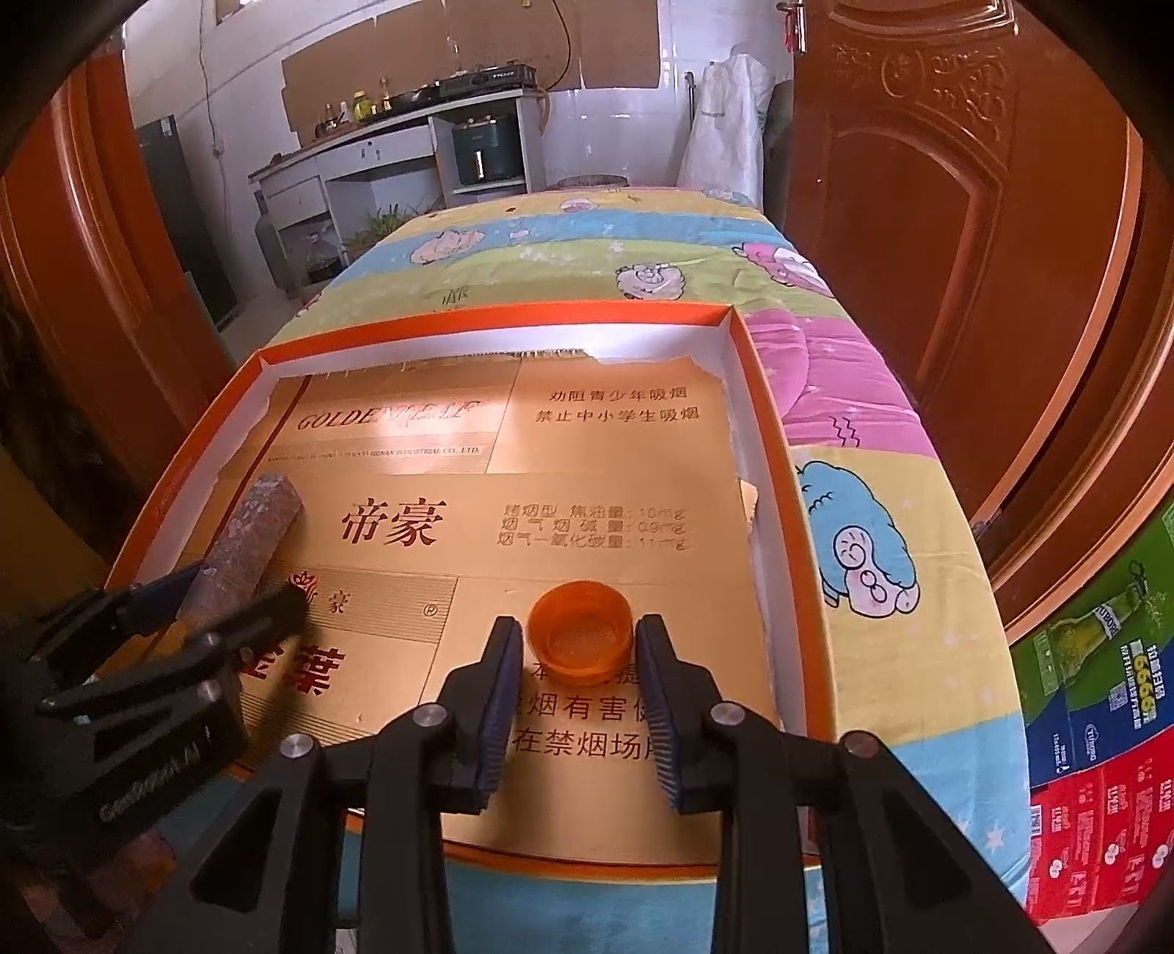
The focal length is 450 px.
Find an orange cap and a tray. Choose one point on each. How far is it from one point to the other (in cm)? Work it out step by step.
Orange cap: pixel (581, 638), depth ≈ 12.1 cm
Tray: pixel (779, 476), depth ≈ 14.1 cm
Offset across the image ≈ 8.1 cm
Depth offset = 14.1 − 12.1 = 2.0 cm
Distance = √(offset across the image² + depth offset²) = √(8.1² + 2.0²) = 8.3 cm
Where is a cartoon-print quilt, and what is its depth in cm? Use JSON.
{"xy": [866, 541], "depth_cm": 15.2}
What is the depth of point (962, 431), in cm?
42.9
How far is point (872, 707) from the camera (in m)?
0.114
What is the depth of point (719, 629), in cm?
13.1
